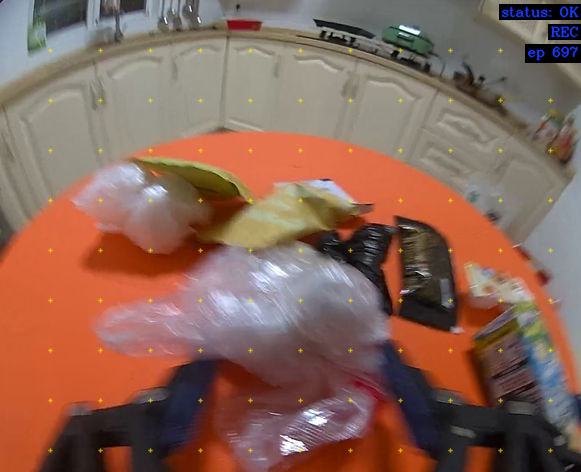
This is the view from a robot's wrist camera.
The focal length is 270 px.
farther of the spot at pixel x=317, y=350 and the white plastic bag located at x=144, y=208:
white plastic bag located at x=144, y=208
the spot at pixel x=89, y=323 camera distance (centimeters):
15.6
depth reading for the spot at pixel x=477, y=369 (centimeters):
17.3
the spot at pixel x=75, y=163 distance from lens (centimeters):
78.7
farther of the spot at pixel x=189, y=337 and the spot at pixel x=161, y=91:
spot at pixel x=161, y=91
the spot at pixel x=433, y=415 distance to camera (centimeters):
5.6
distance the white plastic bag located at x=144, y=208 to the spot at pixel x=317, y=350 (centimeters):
15.6
